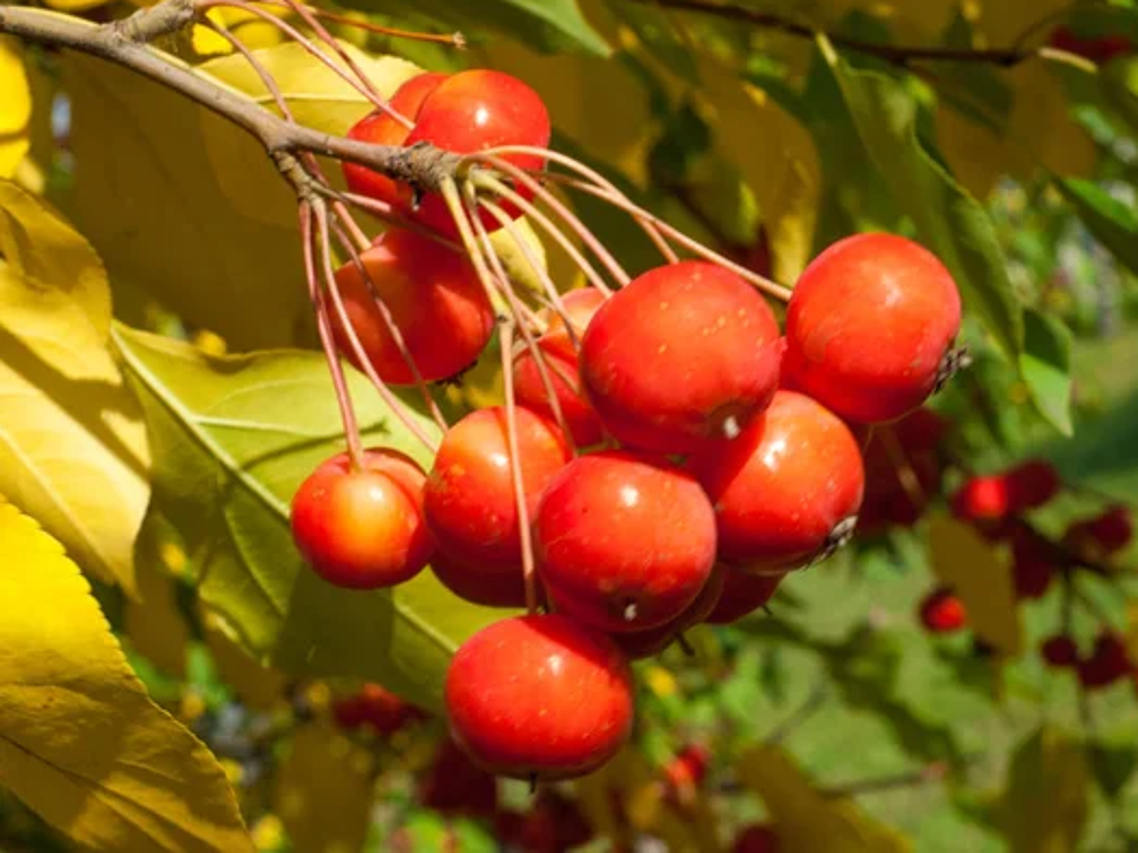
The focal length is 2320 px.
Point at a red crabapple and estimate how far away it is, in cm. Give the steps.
Pixel: (680, 359)
Edges: (593, 406), (769, 311)
Span in the image = √((769 - 593)² + (406 - 311)²) = 200 px
Physical span ≈ 2.3 cm
Distance = focal length · physical span / span in the image = 2320 · 2.3 / 200 = 26.7 cm
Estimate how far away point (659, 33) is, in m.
0.404
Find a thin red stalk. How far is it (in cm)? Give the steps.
Pixel: (667, 228)
Edges: (502, 146), (789, 298)
Span in the image = √((789 - 502)² + (298 - 146)²) = 325 px
Physical span ≈ 4.0 cm
Distance = focal length · physical span / span in the image = 2320 · 4.0 / 325 = 28.6 cm
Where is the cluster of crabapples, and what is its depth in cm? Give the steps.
Pixel: (604, 443)
Edges: (331, 580), (943, 268)
Span in the image = √((943 - 331)² + (580 - 268)²) = 687 px
Physical span ≈ 8.2 cm
Distance = focal length · physical span / span in the image = 2320 · 8.2 / 687 = 27.7 cm
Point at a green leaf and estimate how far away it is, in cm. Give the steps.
Pixel: (248, 498)
Edges: (122, 328), (422, 702)
Span in the image = √((422 - 122)² + (702 - 328)²) = 479 px
Physical span ≈ 7.3 cm
Distance = focal length · physical span / span in the image = 2320 · 7.3 / 479 = 35.4 cm
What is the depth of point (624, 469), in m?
0.268
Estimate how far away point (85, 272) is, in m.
0.326
